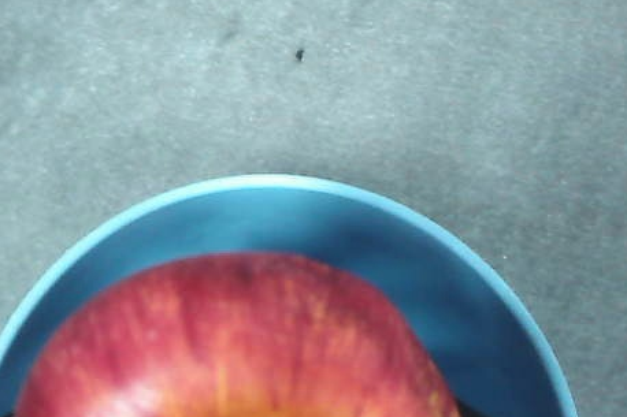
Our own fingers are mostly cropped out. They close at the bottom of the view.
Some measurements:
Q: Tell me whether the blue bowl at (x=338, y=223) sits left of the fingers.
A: No
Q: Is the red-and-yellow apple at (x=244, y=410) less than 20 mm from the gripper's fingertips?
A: No
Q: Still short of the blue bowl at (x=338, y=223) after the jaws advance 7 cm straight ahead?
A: No
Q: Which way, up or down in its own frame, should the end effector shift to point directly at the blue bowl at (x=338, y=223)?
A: Up
